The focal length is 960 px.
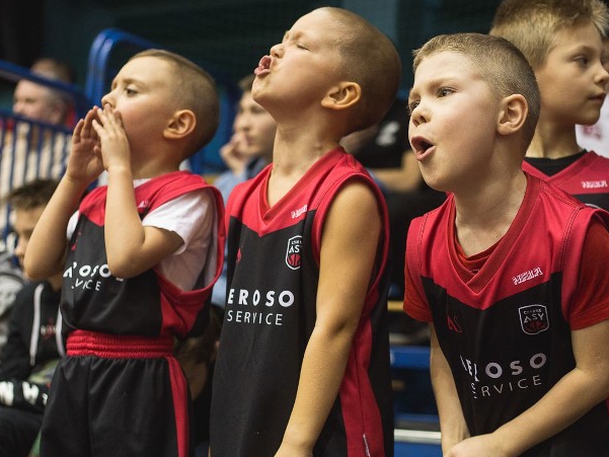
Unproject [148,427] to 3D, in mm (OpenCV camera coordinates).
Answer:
(-325, 414, 2012)

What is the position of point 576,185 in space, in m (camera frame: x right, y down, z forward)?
(0.56, -0.09, 1.98)

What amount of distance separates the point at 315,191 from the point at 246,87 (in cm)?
222

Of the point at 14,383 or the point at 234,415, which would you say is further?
the point at 14,383

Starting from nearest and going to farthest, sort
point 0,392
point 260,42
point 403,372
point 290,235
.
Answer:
point 290,235, point 0,392, point 403,372, point 260,42

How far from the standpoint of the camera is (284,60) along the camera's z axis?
6.56 feet

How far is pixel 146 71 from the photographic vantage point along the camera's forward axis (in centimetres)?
225

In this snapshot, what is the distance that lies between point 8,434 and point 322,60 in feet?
4.40

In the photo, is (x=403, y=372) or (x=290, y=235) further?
(x=403, y=372)

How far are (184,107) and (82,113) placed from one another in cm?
218

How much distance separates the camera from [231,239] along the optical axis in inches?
79.4

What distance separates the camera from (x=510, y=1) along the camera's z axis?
2.22m

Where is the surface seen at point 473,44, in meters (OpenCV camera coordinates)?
(0.30, -0.32, 1.70)

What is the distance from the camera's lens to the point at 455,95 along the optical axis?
1644mm

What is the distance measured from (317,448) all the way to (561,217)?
1.98ft

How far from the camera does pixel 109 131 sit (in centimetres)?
215

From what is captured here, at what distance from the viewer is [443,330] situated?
5.57ft

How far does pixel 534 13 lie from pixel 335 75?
47 cm

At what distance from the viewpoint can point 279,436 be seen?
1781 mm

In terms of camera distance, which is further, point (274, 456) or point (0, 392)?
point (0, 392)

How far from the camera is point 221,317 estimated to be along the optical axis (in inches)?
113

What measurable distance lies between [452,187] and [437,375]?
359 mm

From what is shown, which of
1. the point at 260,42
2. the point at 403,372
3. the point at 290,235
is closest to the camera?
the point at 290,235
